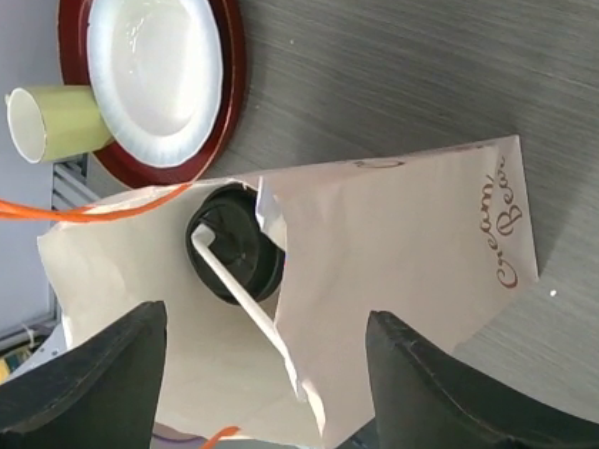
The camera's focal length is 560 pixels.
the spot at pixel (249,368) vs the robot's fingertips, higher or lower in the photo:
lower
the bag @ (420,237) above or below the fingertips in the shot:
above
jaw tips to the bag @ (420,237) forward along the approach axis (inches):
4.5
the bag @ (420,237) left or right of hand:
right
